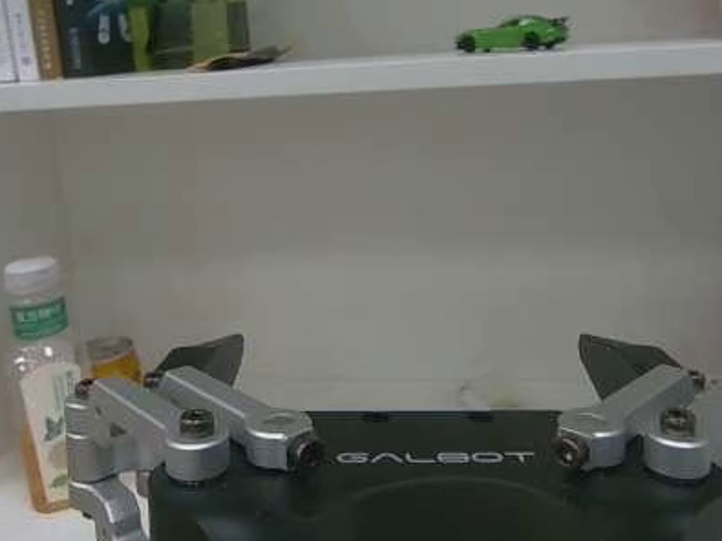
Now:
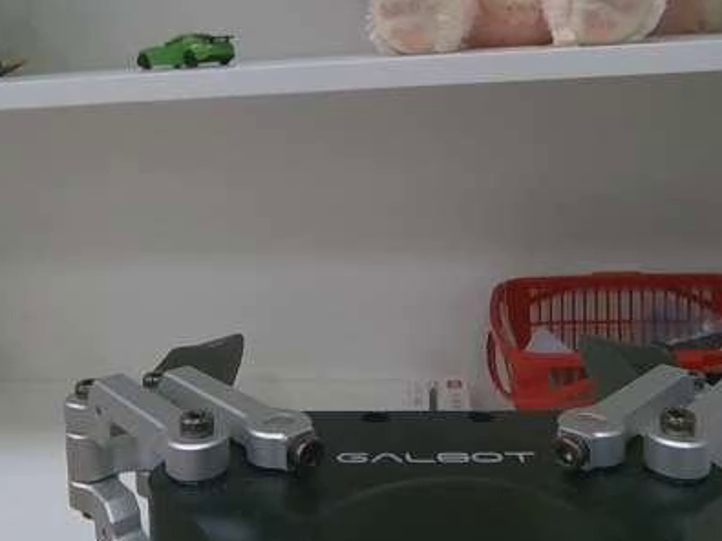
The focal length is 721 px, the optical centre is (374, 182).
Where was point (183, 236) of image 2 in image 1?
[422, 231]
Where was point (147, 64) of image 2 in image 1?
[470, 47]
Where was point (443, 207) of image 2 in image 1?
[704, 200]
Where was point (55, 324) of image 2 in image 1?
[276, 321]
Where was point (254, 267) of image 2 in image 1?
[496, 263]
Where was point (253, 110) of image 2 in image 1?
[507, 100]
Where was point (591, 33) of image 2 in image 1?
out of view
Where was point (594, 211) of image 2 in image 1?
out of view
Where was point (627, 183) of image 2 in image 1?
out of view
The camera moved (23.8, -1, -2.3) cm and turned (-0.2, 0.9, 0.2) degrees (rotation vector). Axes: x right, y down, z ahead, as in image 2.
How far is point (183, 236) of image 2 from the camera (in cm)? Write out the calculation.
In image 1: (422, 231)
Lens distortion: small
Without the rotation = (422, 231) rotated by (0.2, -0.9, -0.2) degrees = (411, 228)
Shift in x = 411 - 183 = 228 px
Pixels from centre = 411 - 374 = 37 px
Depth = (focal length * move right - pixels from centre * move ahead) / shift = (721 * 23.8 - 37 * (-2.3)) / 228 = (17159.8 - (-85.1)) / 228 = 17244.9 / 228 = 75.6 cm
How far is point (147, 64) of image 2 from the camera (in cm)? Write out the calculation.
In image 1: (470, 47)
Lens distortion: small
Without the rotation = (470, 47) rotated by (0.2, -0.9, -0.2) degrees = (458, 44)
Shift in x = 458 - 147 = 311 px
Pixels from centre = 458 - 374 = 84 px
Depth = (focal length * move right - pixels from centre * move ahead) / shift = (721 * 23.8 - 84 * (-2.3)) / 311 = (17159.8 - (-193.2)) / 311 = 17353 / 311 = 55.8 cm
